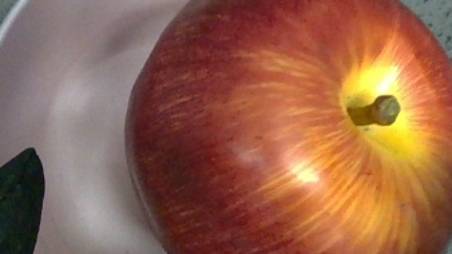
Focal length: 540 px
Query: Going by the photo, to move the small pale bowl at <59, 82> to where the dark-red apple at <300, 139> is, would you go right or left?
1) right 2) left
Result: 1)
Query: If the dark-red apple at <300, 139> is the reference, is the small pale bowl at <59, 82> farther from the camera or closer?
1) closer 2) farther
Result: 2)
